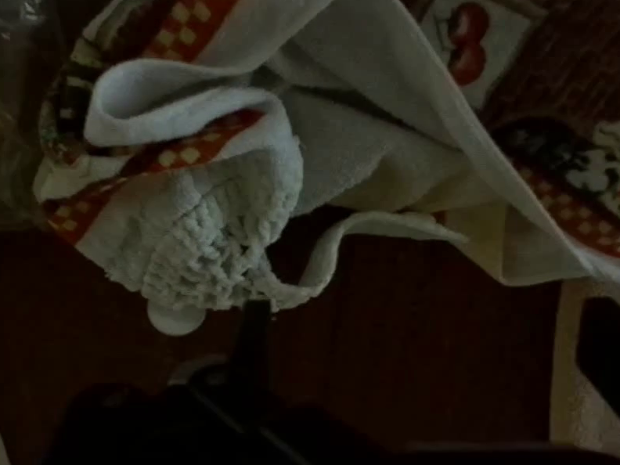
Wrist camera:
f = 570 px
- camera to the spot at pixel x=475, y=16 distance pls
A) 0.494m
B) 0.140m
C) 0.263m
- C
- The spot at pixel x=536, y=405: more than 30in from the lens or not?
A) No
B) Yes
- A
